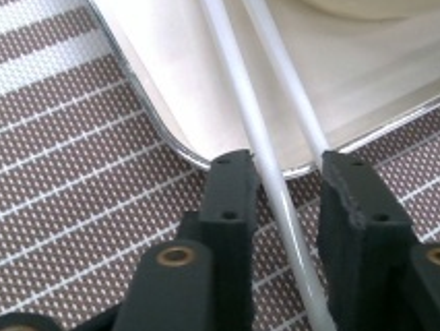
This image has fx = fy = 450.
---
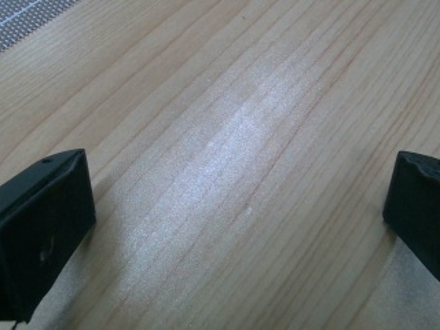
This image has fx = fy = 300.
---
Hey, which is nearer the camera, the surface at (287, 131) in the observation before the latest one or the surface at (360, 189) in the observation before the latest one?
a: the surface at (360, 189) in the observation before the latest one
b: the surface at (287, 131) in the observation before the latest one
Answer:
a
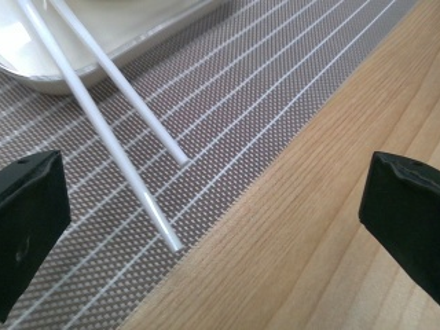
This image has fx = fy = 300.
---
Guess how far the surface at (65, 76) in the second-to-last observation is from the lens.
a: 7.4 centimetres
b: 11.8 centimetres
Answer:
b
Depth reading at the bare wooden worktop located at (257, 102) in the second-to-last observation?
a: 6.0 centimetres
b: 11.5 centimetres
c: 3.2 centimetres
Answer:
b
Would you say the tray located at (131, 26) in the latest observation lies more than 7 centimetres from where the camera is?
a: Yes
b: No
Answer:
a
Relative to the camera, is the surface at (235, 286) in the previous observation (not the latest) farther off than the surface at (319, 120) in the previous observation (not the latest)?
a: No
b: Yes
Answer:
a
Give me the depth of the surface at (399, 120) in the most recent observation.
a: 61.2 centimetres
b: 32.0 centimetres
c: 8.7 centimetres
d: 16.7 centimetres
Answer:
d
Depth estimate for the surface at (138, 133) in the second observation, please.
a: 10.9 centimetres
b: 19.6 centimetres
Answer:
a
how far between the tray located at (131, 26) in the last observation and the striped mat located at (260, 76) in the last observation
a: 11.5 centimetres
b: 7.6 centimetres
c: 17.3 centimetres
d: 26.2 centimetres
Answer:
b
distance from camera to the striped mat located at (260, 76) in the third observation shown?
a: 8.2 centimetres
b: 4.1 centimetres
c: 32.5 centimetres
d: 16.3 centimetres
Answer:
d
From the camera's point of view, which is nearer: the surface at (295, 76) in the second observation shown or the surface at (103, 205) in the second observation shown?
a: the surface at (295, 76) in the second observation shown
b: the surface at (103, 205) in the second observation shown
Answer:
b
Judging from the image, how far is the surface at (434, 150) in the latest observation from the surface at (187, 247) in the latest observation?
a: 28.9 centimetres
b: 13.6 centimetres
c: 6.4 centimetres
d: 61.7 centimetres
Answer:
b
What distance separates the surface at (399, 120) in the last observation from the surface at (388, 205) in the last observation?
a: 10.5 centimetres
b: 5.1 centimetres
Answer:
a
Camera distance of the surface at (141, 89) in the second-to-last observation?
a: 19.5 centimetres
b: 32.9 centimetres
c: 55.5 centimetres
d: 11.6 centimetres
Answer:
d
